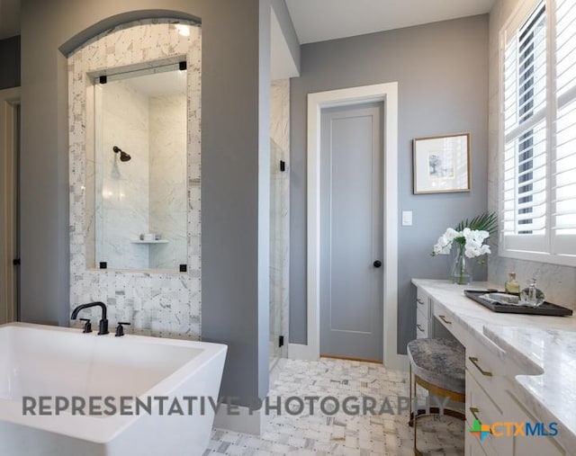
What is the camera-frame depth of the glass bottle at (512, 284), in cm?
160.1
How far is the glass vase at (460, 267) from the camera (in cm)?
206.4
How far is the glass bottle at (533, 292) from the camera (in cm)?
134.8
